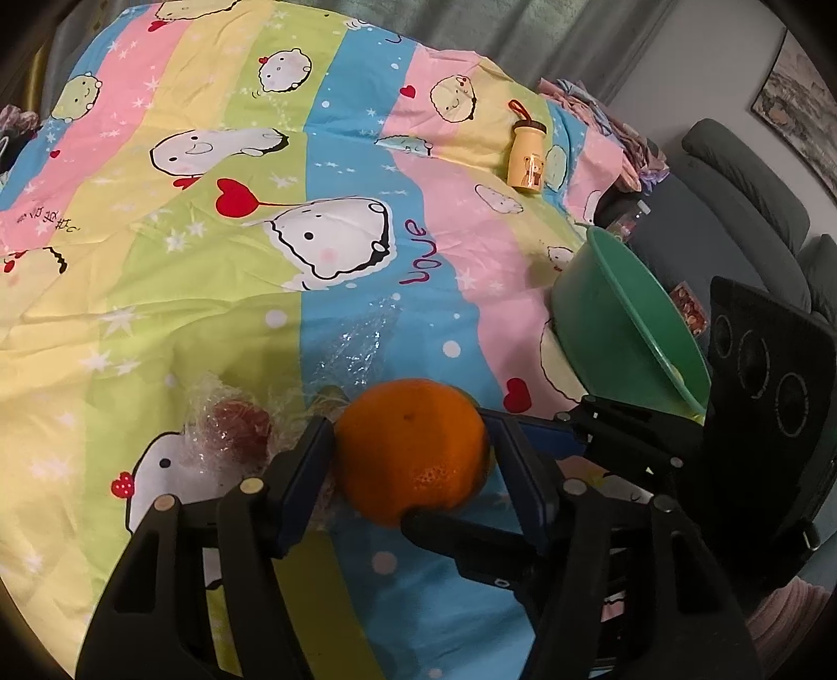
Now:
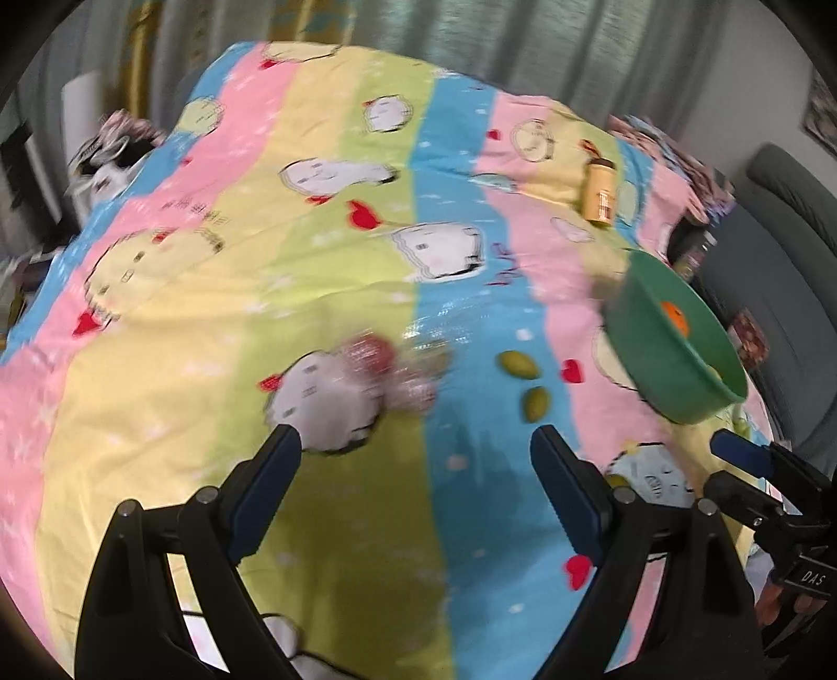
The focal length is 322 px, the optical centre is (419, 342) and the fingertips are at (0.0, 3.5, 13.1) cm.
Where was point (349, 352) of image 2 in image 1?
[208, 427]
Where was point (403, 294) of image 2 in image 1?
[283, 313]
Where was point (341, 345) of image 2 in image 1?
[198, 416]
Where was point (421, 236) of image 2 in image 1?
[310, 221]
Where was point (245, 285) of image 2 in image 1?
[78, 330]
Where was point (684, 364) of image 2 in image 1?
[650, 369]
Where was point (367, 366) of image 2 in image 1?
[234, 445]
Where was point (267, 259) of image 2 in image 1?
[106, 283]
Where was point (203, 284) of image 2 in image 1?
[33, 336]
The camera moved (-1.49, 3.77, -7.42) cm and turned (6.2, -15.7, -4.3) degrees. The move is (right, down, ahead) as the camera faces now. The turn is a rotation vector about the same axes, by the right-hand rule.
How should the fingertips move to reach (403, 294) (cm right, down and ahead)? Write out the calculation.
Same point in image 1: (283, 313)
Lens distortion: small
Corrected for the turn = (283, 313) rotated by (-6.2, 15.7, 4.3) degrees = (380, 343)
Disparity in y = 343 - 294 = 49 px
Pixels from centre = 343 - 342 = 1 px
Depth = (focal length × move down - pixels from centre × move ahead) / disparity = (322 × 3.77 - 1 × (-7.42)) / 49 = (1213.94 - (-7.42)) / 49 = 1221.36 / 49 = 24.9 cm
Right of the camera = (x - centre x) × depth / focal length = (403 - 419) × 24.9 / 322 = -1.2 cm
Down from the camera = (y - centre y) × depth / focal length = (294 - 342) × 24.9 / 322 = -3.7 cm
Offset = (right, down, depth) - fingertips = (-1.2, -3.7, 24.9) - (0.0, 3.5, 13.1) = (-1.2, -7.2, 11.8) cm
Would closing now pinch that exact spot? no
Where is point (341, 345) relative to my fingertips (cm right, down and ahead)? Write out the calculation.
Same point in image 1: (198, 416)
Lens distortion: large, but it mostly cancels out here
Corrected for the turn = (198, 416) rotated by (-6.2, 15.7, 4.3) degrees = (300, 429)
Disparity in y = 429 - 345 = 84 px
Pixels from centre = 429 - 342 = 87 px
Depth = (focal length × move down - pixels from centre × move ahead) / disparity = (322 × 3.77 - 87 × (-7.42)) / 84 = (1213.94 - (-645.54)) / 84 = 1859.48 / 84 = 22.1 cm
Right of the camera = (x - centre x) × depth / focal length = (341 - 419) × 22.1 / 322 = -5.4 cm
Down from the camera = (y - centre y) × depth / focal length = (345 - 342) × 22.1 / 322 = 0.2 cm
Offset = (right, down, depth) - fingertips = (-5.4, 0.2, 22.1) - (0.0, 3.5, 13.1) = (-5.4, -3.3, 9.0) cm
Would closing now pinch that exact spot? no
